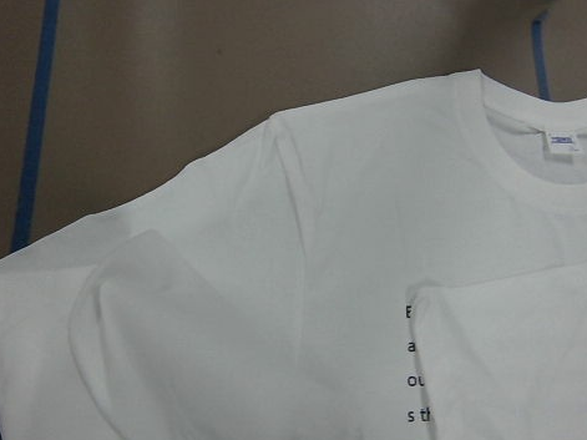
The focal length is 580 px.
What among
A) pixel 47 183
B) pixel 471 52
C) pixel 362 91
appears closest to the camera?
pixel 47 183

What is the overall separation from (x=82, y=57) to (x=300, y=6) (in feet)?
0.569

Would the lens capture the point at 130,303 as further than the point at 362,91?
No

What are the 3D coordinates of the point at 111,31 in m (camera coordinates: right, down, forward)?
(-0.133, -0.138, 0.426)

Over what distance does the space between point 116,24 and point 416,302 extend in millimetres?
298

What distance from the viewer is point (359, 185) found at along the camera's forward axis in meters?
0.430

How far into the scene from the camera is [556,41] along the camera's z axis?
50.7 cm

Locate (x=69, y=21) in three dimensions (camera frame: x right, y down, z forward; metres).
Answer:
(-0.162, -0.144, 0.422)

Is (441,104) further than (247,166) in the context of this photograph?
Yes

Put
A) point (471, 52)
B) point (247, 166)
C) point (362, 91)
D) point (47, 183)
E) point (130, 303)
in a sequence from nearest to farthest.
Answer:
point (130, 303) < point (47, 183) < point (247, 166) < point (362, 91) < point (471, 52)

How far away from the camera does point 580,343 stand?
426mm

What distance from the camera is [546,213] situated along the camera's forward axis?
454 millimetres

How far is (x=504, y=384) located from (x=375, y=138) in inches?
7.89

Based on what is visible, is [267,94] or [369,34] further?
[369,34]

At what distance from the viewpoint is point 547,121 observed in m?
0.478

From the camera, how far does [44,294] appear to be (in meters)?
0.365

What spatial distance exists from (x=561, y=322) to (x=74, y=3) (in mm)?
431

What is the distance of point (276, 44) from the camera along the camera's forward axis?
0.451m

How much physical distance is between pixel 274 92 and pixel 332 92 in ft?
0.149

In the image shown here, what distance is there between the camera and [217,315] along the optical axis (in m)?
0.376

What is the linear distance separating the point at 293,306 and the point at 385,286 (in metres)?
0.068

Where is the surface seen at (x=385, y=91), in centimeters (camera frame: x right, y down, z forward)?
(7.4, -10.2, 45.7)

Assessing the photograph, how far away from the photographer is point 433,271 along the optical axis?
420mm
